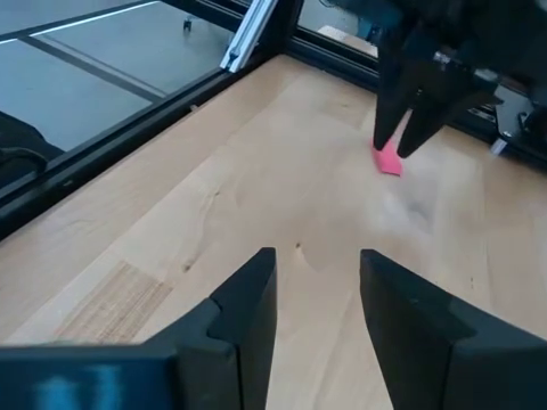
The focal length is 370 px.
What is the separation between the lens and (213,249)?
9.16 inches

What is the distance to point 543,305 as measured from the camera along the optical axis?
0.867 feet

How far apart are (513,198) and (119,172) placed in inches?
14.53

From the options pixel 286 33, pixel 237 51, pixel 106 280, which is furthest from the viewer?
pixel 286 33

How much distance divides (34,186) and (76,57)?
6.461ft

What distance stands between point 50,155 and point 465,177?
37.1 cm

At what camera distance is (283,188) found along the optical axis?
0.957 ft

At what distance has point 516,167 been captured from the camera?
0.417 metres

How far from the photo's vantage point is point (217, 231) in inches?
9.62

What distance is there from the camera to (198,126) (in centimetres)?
32.6

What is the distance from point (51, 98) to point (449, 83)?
1733 millimetres

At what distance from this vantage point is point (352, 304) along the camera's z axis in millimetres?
226

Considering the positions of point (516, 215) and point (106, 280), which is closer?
point (106, 280)

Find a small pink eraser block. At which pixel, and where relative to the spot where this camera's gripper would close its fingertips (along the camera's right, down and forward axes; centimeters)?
[389,162], offset (9.9, -6.0, 24.9)

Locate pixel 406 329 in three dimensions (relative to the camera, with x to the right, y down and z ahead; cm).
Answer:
(2.8, 2.6, 7.6)

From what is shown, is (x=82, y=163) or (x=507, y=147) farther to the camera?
(x=507, y=147)

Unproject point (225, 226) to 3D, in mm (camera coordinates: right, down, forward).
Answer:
(-32, 14, 249)

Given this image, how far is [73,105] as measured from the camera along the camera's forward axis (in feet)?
5.159
